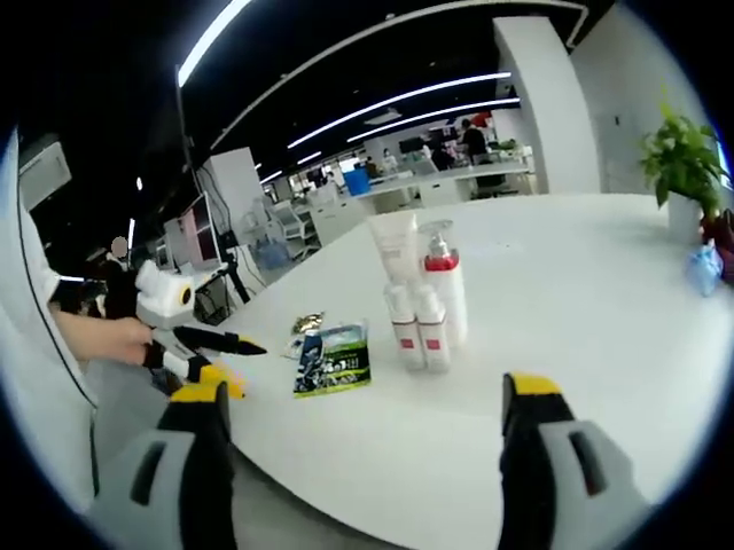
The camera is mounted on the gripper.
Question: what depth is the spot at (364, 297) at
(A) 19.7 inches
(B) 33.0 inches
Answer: (A) 19.7 inches

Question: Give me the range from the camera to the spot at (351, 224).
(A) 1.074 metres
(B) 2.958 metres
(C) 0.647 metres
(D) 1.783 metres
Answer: (B) 2.958 metres

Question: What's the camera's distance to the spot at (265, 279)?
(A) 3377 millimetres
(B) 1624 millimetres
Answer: (A) 3377 millimetres

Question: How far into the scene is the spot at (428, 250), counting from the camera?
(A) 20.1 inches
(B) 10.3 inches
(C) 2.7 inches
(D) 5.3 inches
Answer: (B) 10.3 inches

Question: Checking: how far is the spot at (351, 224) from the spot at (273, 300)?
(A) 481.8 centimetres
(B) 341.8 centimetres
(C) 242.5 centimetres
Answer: (C) 242.5 centimetres

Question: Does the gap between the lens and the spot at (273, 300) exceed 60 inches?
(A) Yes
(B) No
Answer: (B) No

